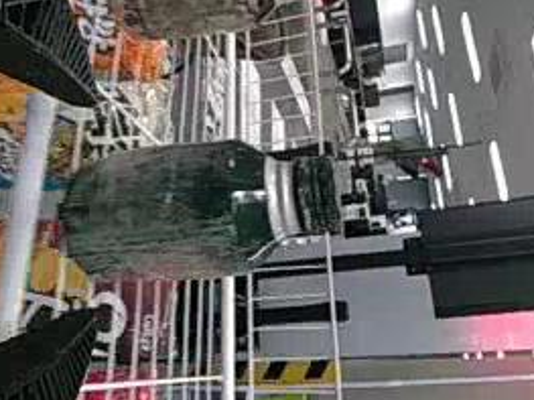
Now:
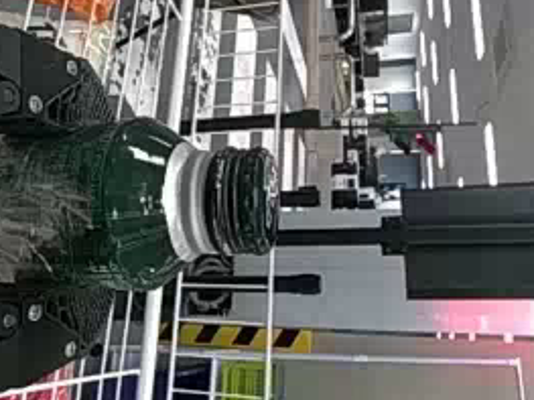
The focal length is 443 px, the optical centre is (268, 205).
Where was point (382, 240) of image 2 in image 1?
[405, 262]
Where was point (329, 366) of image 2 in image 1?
[362, 394]
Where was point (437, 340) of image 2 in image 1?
[465, 360]
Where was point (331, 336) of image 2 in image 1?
[361, 363]
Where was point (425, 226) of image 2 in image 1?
[445, 244]
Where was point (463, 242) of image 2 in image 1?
[485, 256]
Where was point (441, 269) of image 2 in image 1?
[466, 284]
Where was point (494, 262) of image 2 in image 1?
[517, 274]
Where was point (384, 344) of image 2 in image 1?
[415, 367]
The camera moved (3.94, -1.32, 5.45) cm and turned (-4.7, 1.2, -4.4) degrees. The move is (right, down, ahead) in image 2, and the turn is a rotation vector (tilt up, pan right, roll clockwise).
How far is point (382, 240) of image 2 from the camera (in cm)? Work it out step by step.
Match in image 1: (405, 262)
Lens distortion: small
With the camera's turn undone = (405, 262) rotated by (4.7, -1.2, 4.4) degrees = (391, 235)
Disparity in x = 391 − 382 = 9 px, too small to triangulate
Depth by eye ≈ 121.5 cm
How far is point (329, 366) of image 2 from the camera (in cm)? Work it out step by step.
Match in image 1: (362, 394)
Lens distortion: small
With the camera's turn undone = (362, 394) rotated by (4.7, -1.2, 4.4) degrees = (337, 358)
Disparity in x = 337 − 329 = 8 px, too small to triangulate
Depth by eye ≈ 185.4 cm
